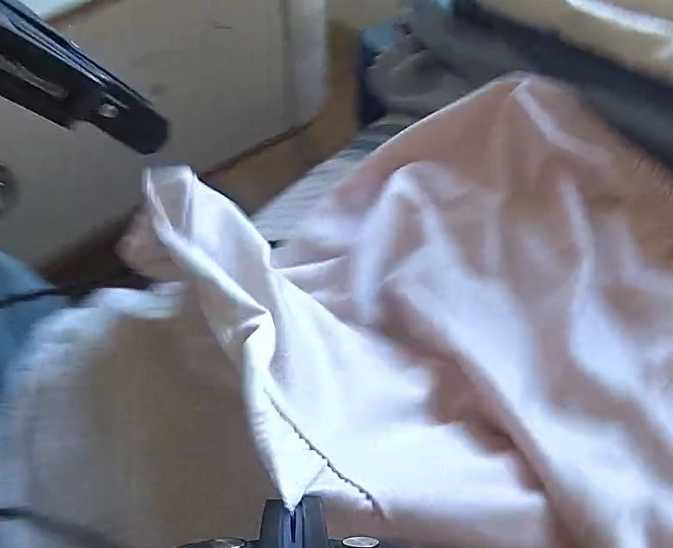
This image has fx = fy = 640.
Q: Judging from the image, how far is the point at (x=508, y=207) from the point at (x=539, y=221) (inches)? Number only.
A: 0.7
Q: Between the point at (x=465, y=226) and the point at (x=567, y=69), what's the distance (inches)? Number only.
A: 5.5
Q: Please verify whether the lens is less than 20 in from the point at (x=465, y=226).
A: yes
